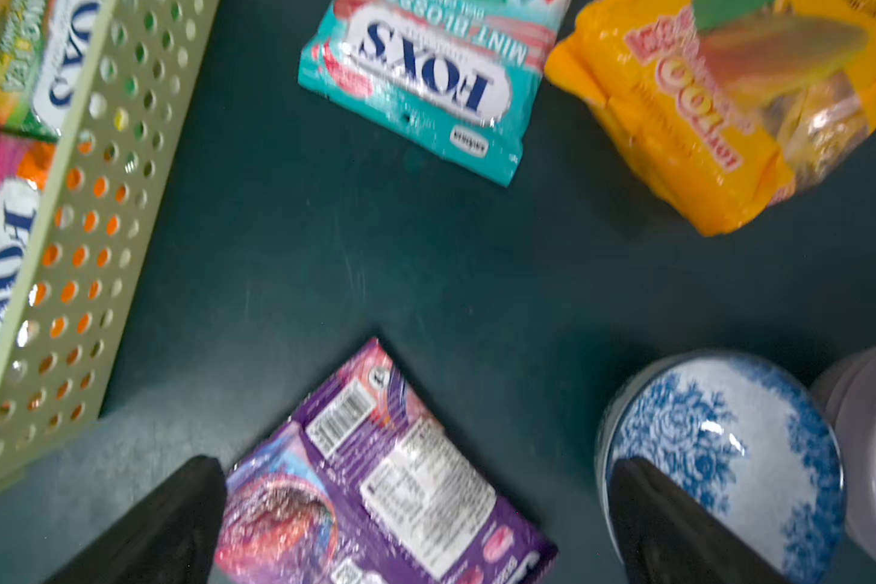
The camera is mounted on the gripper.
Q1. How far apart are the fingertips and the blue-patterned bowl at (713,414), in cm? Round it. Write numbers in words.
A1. Twenty-one centimetres.

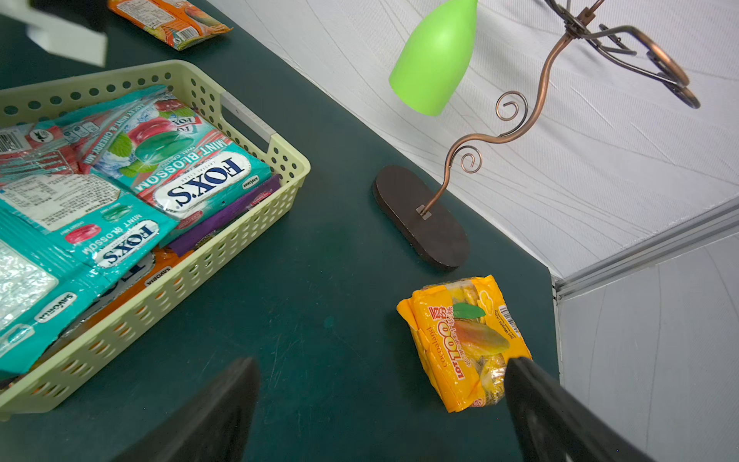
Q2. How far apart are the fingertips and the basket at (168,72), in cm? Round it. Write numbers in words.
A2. Forty-one centimetres.

